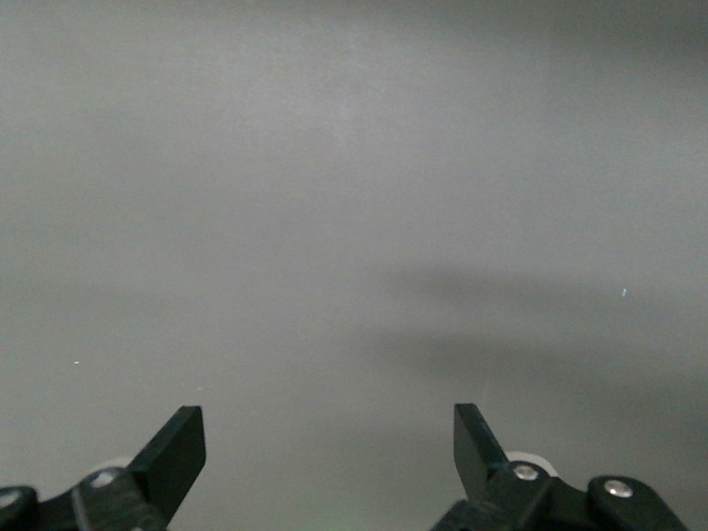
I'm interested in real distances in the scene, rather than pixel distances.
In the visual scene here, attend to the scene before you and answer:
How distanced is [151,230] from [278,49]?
10.59 inches

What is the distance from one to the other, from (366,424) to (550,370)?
9.48 inches

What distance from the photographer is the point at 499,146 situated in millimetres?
464

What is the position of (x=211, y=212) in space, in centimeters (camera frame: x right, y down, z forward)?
(-17.8, -7.0, 52.3)

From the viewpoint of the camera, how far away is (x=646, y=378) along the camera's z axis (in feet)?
1.654

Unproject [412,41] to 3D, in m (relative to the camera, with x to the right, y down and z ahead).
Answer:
(0.058, -0.242, 0.450)

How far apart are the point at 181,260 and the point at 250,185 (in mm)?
135

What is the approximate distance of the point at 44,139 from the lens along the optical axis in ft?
1.732

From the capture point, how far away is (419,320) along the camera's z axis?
52.2 cm

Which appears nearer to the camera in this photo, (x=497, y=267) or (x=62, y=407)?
(x=497, y=267)

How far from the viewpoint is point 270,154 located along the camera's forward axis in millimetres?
497

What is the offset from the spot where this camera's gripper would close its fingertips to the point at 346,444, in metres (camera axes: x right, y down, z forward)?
(-0.004, 0.172, 0.411)

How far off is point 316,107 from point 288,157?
2.54 inches

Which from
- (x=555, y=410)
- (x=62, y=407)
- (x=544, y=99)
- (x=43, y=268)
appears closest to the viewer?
(x=544, y=99)

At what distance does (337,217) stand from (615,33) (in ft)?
1.118

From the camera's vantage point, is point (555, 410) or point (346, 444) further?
point (346, 444)

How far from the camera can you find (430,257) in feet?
1.646

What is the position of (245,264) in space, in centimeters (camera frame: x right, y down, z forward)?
(-14.0, -0.7, 53.3)

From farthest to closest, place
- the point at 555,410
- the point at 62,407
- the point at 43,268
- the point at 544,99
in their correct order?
1. the point at 62,407
2. the point at 43,268
3. the point at 555,410
4. the point at 544,99

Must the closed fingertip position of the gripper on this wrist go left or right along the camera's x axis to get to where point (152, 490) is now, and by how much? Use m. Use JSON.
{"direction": "left", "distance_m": 0.045}

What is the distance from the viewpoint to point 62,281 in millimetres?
572

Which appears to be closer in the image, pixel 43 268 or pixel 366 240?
pixel 366 240

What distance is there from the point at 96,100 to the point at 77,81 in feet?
0.098

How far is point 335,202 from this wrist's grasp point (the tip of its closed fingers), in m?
0.365

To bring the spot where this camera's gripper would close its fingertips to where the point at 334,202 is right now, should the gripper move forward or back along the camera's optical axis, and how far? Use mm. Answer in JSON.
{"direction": "forward", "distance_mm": 337}

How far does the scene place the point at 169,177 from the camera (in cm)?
51.9

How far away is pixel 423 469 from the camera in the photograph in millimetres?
570
